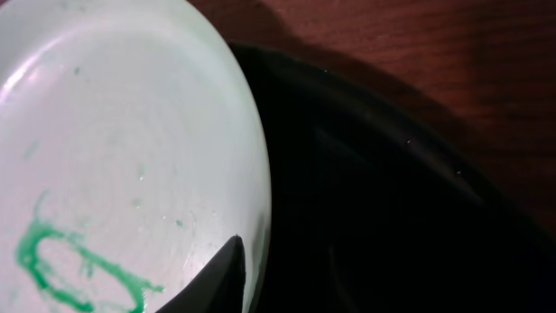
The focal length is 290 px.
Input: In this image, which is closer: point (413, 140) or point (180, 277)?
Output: Point (413, 140).
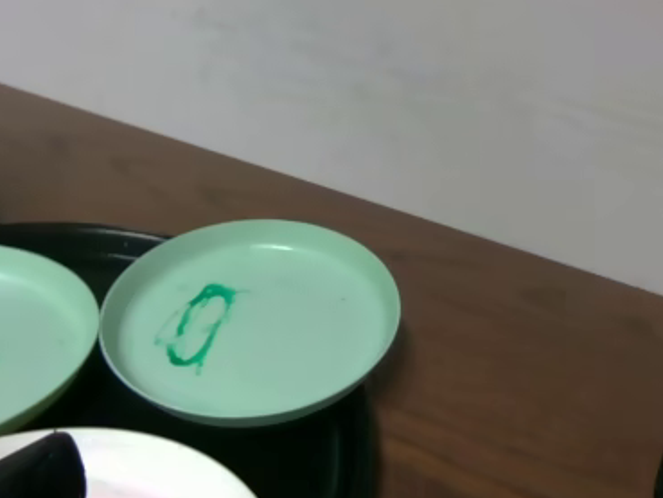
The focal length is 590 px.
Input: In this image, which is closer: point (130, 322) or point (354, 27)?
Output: Point (130, 322).
